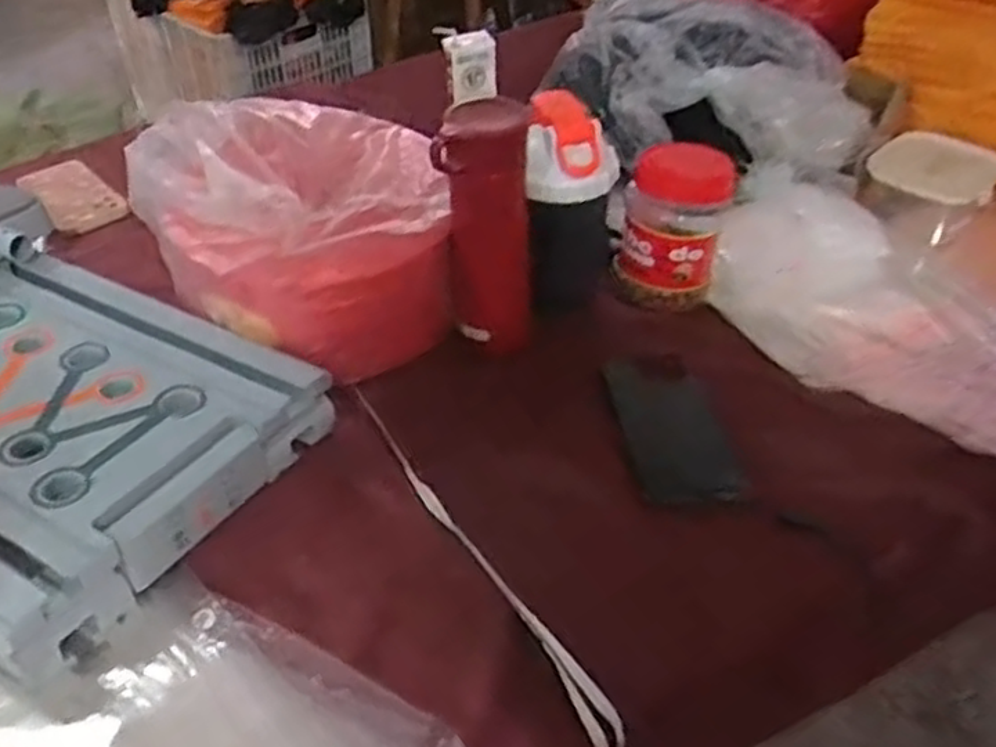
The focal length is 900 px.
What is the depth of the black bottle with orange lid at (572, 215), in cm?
80.3
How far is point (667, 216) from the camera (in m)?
0.793
